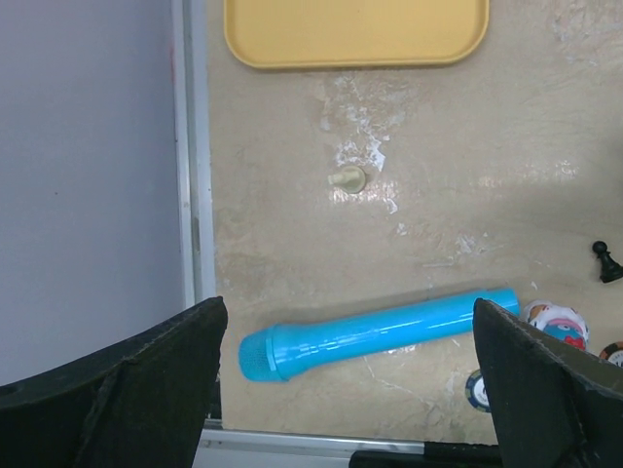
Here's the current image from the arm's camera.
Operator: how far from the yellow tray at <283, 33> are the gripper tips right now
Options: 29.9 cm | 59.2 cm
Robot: 29.9 cm
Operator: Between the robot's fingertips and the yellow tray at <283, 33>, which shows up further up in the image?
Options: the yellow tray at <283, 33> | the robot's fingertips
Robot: the yellow tray at <283, 33>
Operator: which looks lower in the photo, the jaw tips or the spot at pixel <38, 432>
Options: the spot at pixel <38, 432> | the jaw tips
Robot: the spot at pixel <38, 432>
